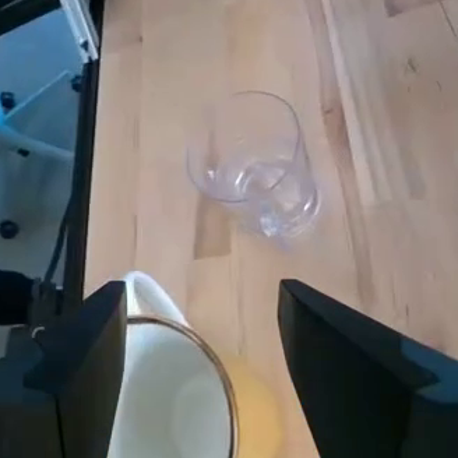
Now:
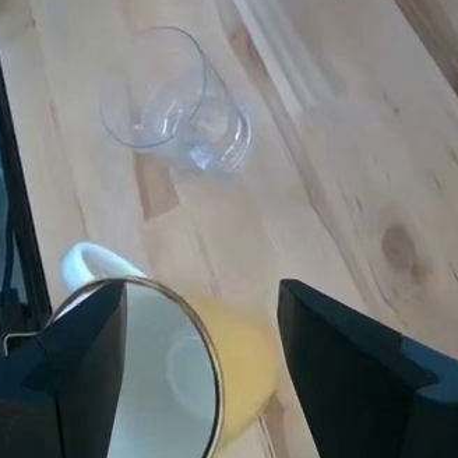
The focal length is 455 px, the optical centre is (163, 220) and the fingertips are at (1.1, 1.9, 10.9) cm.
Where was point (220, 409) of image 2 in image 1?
out of view
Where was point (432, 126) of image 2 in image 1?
out of view
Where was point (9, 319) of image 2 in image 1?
[42, 312]
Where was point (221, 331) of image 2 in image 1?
[244, 392]
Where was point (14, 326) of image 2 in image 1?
[44, 320]
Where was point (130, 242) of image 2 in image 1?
[174, 275]
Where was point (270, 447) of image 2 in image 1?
out of view
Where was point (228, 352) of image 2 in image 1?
[246, 412]
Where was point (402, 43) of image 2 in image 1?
out of view
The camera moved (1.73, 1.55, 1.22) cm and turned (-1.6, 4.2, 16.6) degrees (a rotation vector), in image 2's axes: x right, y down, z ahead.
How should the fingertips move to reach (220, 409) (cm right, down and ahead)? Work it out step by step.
In image 1: out of view, so can't triangulate
Depth ≈ 17.3 cm
Right of the camera = (x − centre x) × depth ÷ focal length = (220 − 163) × 17.3 ÷ 455 = 2.2 cm
Down from the camera = (y − centre y) × depth ÷ focal length = (409 − 220) × 17.3 ÷ 455 = 7.2 cm
Offset = (right, down, depth) − fingertips = (2.2, 7.2, 17.3) − (1.1, 1.9, 10.9) = (1.1, 5.3, 6.4) cm
Between the fingers? no
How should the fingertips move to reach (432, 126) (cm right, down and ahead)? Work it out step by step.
In image 1: out of view, so can't triangulate
Depth ≈ 26.2 cm
Right of the camera = (x − centre x) × depth ÷ focal length = (432 − 163) × 26.2 ÷ 455 = 15.5 cm
Down from the camera = (y − centre y) × depth ÷ focal length = (126 − 220) × 26.2 ÷ 455 = -5.4 cm
Offset = (right, down, depth) − fingertips = (15.5, -5.4, 26.2) − (1.1, 1.9, 10.9) = (14.4, -7.3, 15.3) cm
Between the fingers? no
